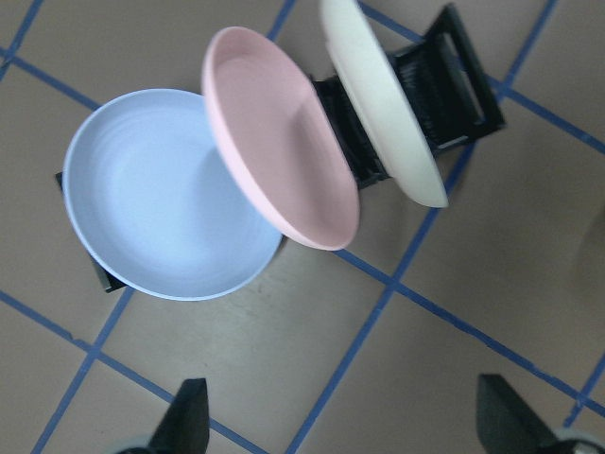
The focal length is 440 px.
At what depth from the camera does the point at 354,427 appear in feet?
1.639

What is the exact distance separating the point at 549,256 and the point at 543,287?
3.4 centimetres

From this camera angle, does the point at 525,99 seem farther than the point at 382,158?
Yes

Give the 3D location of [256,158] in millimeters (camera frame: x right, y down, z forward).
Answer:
(-43, -54, 357)

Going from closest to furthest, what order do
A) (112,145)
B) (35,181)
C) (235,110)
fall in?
1. (235,110)
2. (112,145)
3. (35,181)

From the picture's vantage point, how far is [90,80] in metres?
0.461

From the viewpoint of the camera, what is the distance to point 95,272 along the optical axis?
47.5 centimetres

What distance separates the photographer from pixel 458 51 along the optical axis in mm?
417

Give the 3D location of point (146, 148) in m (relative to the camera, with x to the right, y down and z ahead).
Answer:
(-0.165, -0.078, 0.446)

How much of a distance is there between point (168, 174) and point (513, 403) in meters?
0.396

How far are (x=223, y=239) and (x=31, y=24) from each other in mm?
303

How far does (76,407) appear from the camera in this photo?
0.497 metres

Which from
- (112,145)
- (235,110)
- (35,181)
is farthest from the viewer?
(35,181)

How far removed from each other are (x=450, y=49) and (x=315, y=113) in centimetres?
15.3

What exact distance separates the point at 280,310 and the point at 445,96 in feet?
0.937

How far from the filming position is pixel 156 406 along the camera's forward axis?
49.4 cm

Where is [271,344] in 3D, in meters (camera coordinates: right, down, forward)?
(-0.043, 0.132, 0.490)

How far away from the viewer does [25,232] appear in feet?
1.553

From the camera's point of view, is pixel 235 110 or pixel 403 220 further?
pixel 403 220

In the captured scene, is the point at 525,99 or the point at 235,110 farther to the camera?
the point at 525,99

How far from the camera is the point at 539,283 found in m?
0.481

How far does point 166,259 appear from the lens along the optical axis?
0.445 m
